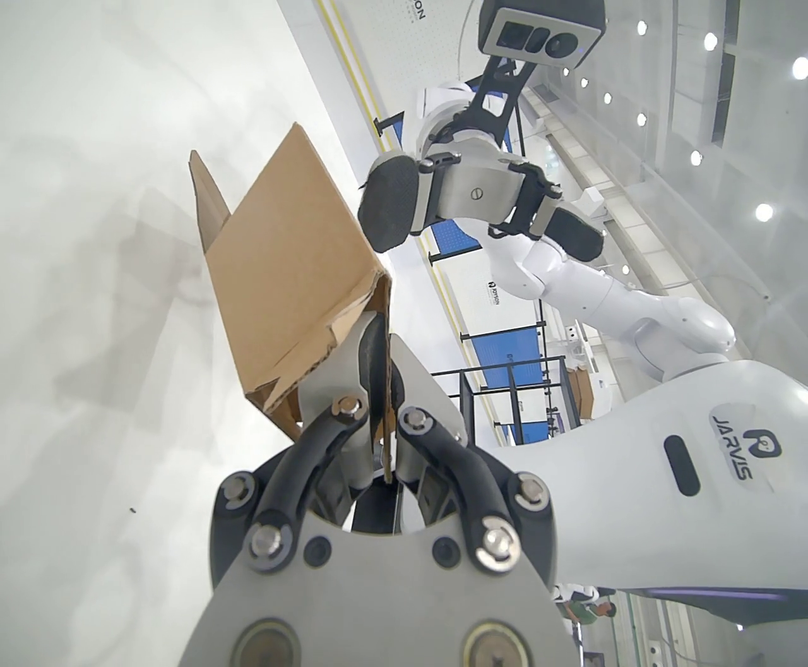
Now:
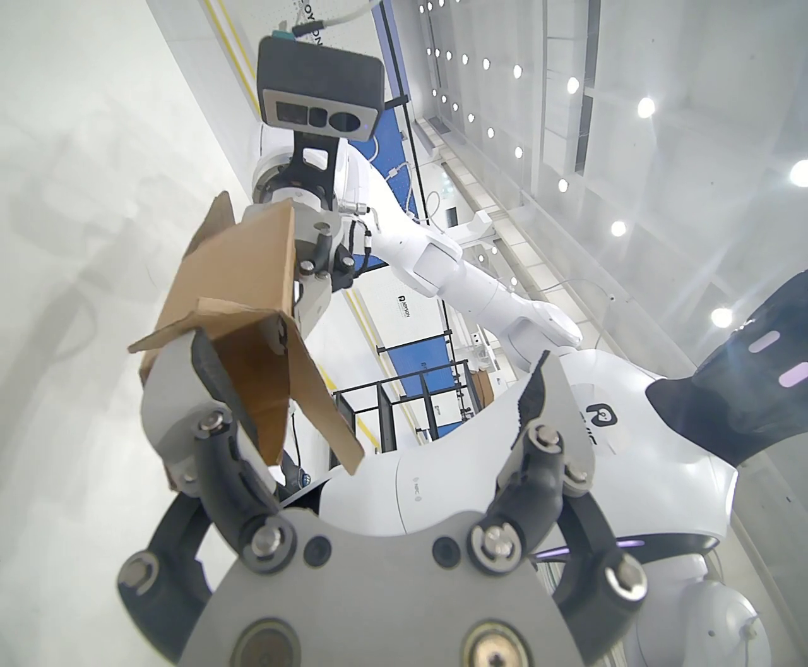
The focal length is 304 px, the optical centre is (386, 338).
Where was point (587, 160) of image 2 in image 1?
[727, 129]
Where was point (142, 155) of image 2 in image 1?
[270, 139]
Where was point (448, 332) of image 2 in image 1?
[541, 324]
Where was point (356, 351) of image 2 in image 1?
[439, 336]
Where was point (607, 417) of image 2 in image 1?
[769, 446]
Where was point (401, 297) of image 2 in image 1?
[491, 283]
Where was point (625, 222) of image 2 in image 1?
[773, 204]
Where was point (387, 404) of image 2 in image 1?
[469, 394]
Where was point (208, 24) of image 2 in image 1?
[313, 10]
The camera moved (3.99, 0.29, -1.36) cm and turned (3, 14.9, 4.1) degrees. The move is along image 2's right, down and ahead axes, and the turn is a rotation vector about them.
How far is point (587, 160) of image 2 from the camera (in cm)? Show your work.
Match in image 1: (727, 129)
Lens distortion: too large to triangulate
Depth ≈ 393.0 cm
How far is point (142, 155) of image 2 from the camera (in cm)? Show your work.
Match in image 1: (270, 139)
Lens distortion: too large to triangulate
Depth ≈ 34.0 cm
